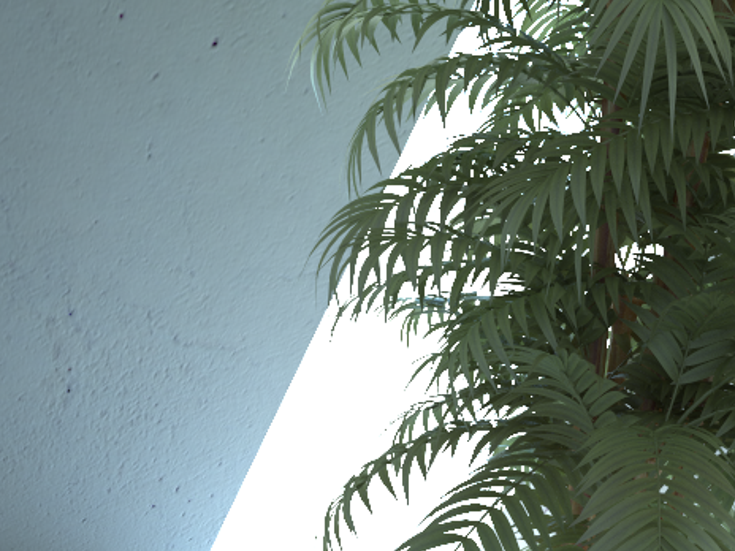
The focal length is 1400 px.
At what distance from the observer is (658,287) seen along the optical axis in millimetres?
1536

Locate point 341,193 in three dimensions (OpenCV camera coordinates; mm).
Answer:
(-48, -153, 2641)

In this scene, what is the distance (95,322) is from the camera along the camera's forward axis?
8.98 ft

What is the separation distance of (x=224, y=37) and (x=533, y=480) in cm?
114

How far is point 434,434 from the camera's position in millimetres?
1691

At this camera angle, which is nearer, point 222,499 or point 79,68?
point 79,68

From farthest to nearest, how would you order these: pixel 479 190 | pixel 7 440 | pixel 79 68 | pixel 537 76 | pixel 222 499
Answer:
pixel 222 499 → pixel 7 440 → pixel 79 68 → pixel 537 76 → pixel 479 190

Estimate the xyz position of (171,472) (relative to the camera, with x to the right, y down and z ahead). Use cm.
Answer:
(-42, 43, 307)

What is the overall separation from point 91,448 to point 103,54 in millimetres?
970

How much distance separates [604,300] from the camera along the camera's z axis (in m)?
1.50

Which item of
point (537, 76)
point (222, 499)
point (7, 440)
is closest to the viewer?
point (537, 76)

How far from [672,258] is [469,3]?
95cm

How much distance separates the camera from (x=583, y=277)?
1558mm

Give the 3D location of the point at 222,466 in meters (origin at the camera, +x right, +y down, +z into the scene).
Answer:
(-0.32, 0.42, 3.09)

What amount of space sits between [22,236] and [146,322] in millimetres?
318

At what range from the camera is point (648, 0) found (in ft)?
4.03

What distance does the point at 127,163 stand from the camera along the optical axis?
2504 millimetres

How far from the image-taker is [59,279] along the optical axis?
8.70 ft

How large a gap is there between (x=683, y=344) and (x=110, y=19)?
1203 mm

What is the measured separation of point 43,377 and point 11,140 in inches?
22.8

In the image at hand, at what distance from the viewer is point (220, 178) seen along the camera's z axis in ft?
8.41

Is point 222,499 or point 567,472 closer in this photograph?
point 567,472

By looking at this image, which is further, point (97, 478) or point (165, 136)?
point (97, 478)
